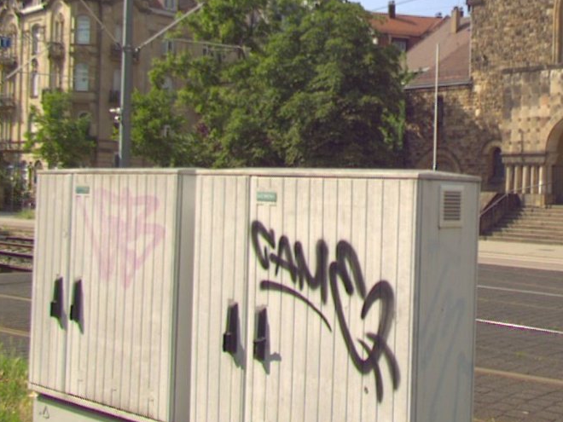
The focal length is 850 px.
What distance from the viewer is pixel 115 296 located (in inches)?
454

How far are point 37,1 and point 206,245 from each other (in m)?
75.0

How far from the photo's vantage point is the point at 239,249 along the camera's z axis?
3.30 m

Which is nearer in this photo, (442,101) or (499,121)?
(499,121)

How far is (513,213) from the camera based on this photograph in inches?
1315

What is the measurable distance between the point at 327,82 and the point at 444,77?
788 cm

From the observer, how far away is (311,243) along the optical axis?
9.86 ft

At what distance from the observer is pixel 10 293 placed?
38.3 feet

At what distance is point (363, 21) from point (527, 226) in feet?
41.7

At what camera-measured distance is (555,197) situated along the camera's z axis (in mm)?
33311

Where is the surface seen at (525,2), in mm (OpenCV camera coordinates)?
(11169, -9264, 37650)

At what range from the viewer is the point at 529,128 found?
33392mm

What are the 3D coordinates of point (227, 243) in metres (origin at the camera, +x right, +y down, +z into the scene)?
(-0.20, 0.12, 3.35)

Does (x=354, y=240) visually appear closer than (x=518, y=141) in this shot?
Yes

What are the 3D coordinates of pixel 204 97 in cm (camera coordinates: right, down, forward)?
(-382, -565, 4403)

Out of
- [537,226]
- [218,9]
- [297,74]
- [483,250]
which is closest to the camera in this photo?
[483,250]

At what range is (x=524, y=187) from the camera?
33788 millimetres

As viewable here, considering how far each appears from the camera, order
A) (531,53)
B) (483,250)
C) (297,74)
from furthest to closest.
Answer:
(297,74) → (531,53) → (483,250)

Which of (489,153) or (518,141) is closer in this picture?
(518,141)

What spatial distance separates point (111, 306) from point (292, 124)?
30042 mm

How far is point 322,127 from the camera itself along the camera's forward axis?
37804 millimetres

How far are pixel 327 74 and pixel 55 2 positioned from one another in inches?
1515

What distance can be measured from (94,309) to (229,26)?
33680 mm
